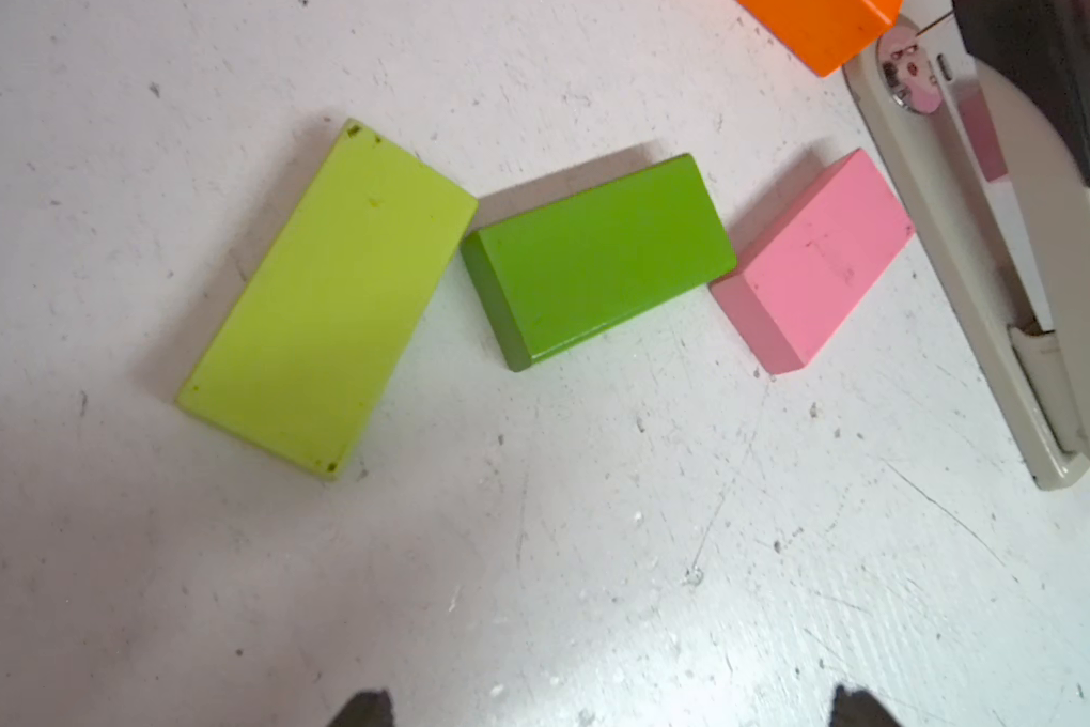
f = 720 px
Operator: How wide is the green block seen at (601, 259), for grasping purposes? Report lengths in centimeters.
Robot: 2.9 cm
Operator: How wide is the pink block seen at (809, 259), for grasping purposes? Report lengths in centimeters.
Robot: 3.0 cm
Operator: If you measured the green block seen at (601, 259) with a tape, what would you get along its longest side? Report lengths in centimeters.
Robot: 6.0 cm
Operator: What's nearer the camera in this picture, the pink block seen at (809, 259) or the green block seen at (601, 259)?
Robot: the green block
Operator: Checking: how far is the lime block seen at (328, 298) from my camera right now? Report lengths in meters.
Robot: 0.133 m
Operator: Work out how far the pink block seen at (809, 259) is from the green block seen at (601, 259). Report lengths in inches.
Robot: 2.3 in
